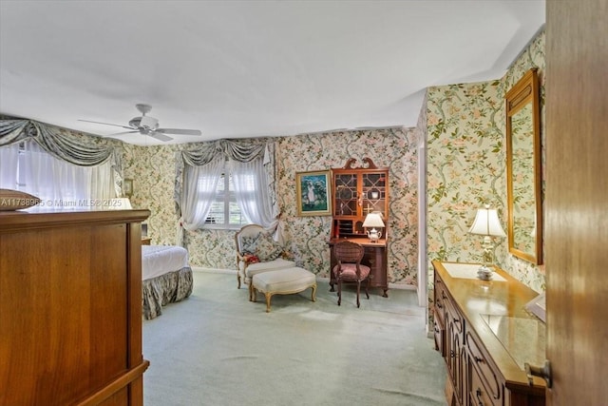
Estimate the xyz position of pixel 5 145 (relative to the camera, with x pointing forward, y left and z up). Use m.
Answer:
(3.51, 3.71, 0.71)

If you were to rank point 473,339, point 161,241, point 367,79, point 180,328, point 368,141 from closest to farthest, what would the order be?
1. point 473,339
2. point 367,79
3. point 180,328
4. point 368,141
5. point 161,241

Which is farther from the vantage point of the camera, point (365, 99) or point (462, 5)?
point (365, 99)

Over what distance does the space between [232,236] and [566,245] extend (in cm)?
503

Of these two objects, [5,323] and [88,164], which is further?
[88,164]

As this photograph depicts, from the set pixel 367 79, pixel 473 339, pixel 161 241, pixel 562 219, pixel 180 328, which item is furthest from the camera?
pixel 161 241

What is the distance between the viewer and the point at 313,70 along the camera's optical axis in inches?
95.1

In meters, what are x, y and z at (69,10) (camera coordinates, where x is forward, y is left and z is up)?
(1.62, 1.34, 1.10)

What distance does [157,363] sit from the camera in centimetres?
244

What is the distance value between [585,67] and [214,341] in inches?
123

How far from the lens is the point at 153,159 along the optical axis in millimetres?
5605

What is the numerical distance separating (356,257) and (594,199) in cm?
313

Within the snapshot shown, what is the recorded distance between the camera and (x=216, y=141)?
17.0 feet

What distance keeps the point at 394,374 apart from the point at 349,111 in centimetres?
282

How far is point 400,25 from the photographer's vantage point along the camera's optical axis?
178 cm

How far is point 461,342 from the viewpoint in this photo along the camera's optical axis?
161 cm

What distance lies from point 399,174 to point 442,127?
63.7 inches

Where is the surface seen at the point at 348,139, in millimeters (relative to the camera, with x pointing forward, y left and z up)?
(4574, -715, 1030)

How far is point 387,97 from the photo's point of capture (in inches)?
120

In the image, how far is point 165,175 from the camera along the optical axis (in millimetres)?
5555

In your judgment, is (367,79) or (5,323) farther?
(367,79)

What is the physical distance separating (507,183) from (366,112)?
179cm

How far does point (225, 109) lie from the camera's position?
3453 millimetres
